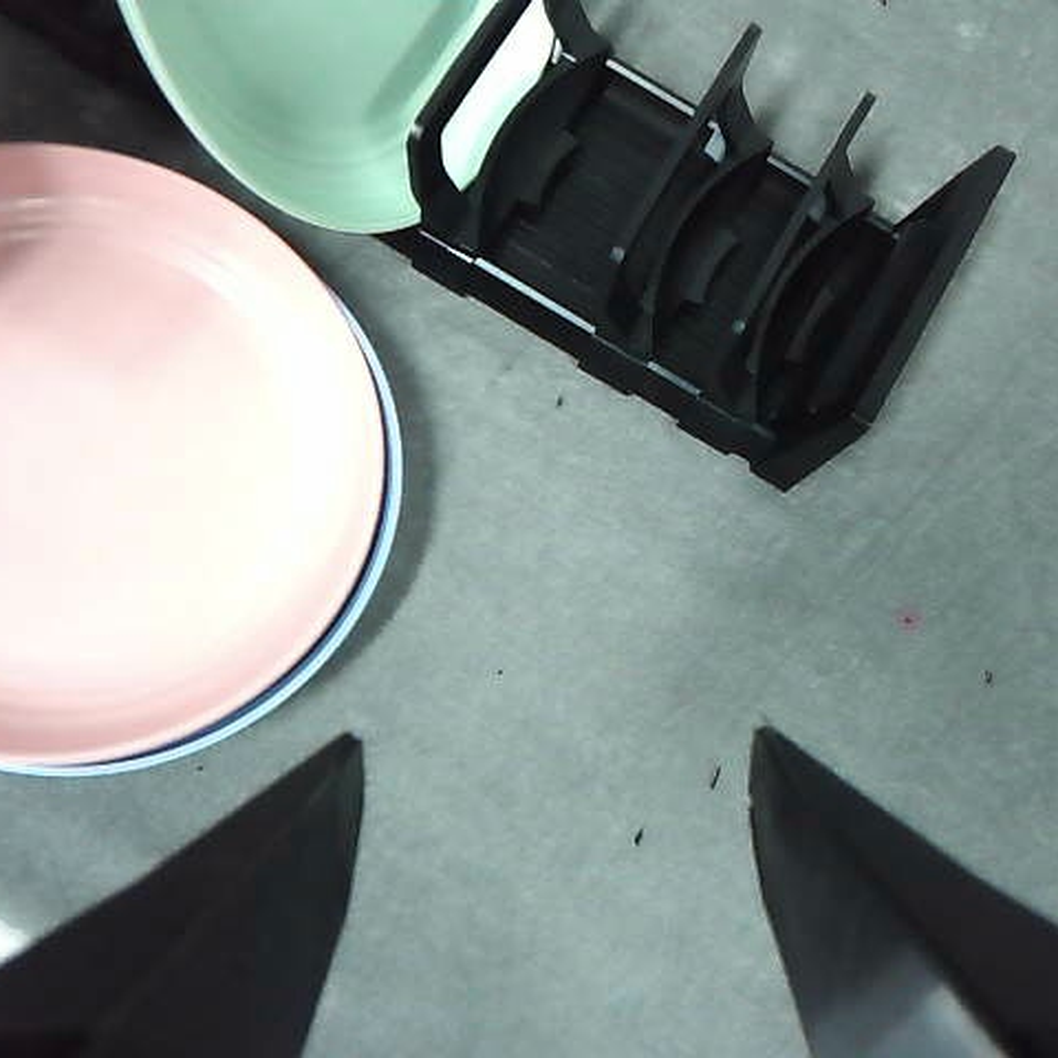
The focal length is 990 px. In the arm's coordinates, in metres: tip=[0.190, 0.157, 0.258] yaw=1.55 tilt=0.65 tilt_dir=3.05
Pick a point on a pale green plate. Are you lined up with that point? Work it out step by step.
Pale green plate: pixel (307, 102)
Spot straight below the gripper: (512, 795)
Gap right in the image ≈ -0.077 m
Gap up in the image ≈ 0.224 m
Image right, in the arm's axes = (cos(yaw), sin(yaw)) = (cos(1.55), sin(1.55)) = (0.021, 1.000)
Image up, in the arm's axes = (-sin(yaw), cos(yaw)) = (-1.000, 0.021)
Move = gap right × image right + gap up × image up = -0.077 × (0.021, 1.000) + 0.224 × (-1.000, 0.021) = (-0.226, -0.072) m
New position = tip + move = (0.190, 0.157) + (-0.226, -0.072) = (-0.036, 0.085) m
Length of the move = √((-0.226)² + (-0.072)²) = 0.237 m
Lined up (within 0.02 m)? 0.237 ≥ 0.02, so no
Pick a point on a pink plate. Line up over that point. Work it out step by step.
Pink plate: pixel (84, 450)
Spot straight below the gripper: (512, 795)
Gap right in the image ≈ -0.154 m
Gap up in the image ≈ 0.115 m
Image right, in the arm's axes = (cos(yaw), sin(yaw)) = (cos(1.55), sin(1.55)) = (0.021, 1.000)
Image up, in the arm's axes = (-sin(yaw), cos(yaw)) = (-1.000, 0.021)
Move = gap right × image right + gap up × image up = -0.154 × (0.021, 1.000) + 0.115 × (-1.000, 0.021) = (-0.118, -0.152) m
New position = tip + move = (0.190, 0.157) + (-0.118, -0.152) = (0.072, 0.005) m
Length of the move = √((-0.118)² + (-0.152)²) = 0.192 m
Already lined up (within 0.02 m)? 0.192 ≥ 0.02, so no
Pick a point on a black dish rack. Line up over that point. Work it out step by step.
Black dish rack: pixel (717, 267)
Spot straight below the gripper: (512, 795)
Gap right in the image ≈ 0.075 m
Gap up in the image ≈ 0.201 m
Image right, in the arm's axes = (cos(yaw), sin(yaw)) = (cos(1.55), sin(1.55)) = (0.021, 1.000)
Image up, in the arm's axes = (-sin(yaw), cos(yaw)) = (-1.000, 0.021)
Move = gap right × image right + gap up × image up = 0.075 × (0.021, 1.000) + 0.201 × (-1.000, 0.021) = (-0.199, 0.079) m
New position = tip + move = (0.190, 0.157) + (-0.199, 0.079) = (-0.009, 0.236) m
Length of the move = √((-0.199)² + 0.079²) = 0.214 m
Already lined up (within 0.02 m)? 0.214 ≥ 0.02, so no
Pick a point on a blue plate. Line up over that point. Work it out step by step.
Blue plate: pixel (373, 565)
Spot straight below the gripper: (512, 795)
Gap right in the image ≈ -0.050 m
Gap up in the image ≈ 0.074 m
Image right, in the arm's axes = (cos(yaw), sin(yaw)) = (cos(1.55), sin(1.55)) = (0.021, 1.000)
Image up, in the arm's axes = (-sin(yaw), cos(yaw)) = (-1.000, 0.021)
Move = gap right × image right + gap up × image up = -0.050 × (0.021, 1.000) + 0.074 × (-1.000, 0.021) = (-0.075, -0.048) m
New position = tip + move = (0.190, 0.157) + (-0.075, -0.048) = (0.115, 0.109) m
Length of the move = √((-0.075)² + (-0.048)²) = 0.089 m
Already lined up (within 0.02 m)? 0.089 ≥ 0.02, so no
